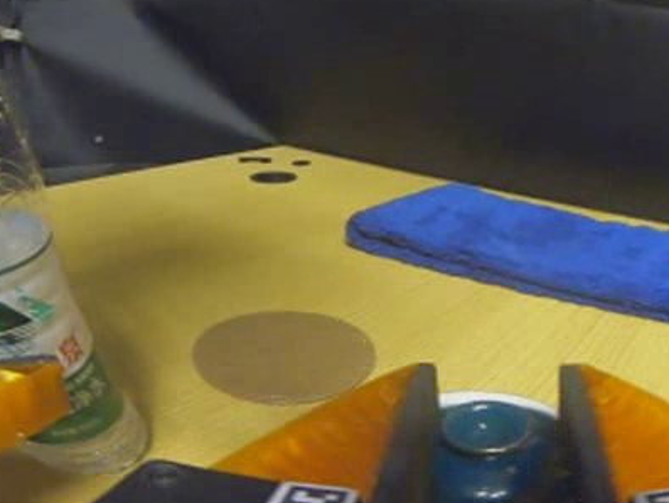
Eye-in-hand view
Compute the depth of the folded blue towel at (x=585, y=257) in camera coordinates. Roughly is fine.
Around 35 cm
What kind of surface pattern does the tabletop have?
A light wood grain
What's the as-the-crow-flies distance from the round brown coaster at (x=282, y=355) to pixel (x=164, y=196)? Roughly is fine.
Around 34 cm
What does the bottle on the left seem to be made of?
It seems to be made of clear plastic.
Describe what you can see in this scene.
A light wood-coloured table holds a folded blue cloth, a flat round brown disc and a clear bottle with a label on the left. At the bottom, orange gripper fingers with dark inner pads are on either side of a dark teal object. Dark material surrounds the back of the table.
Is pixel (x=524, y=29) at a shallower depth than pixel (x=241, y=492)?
No
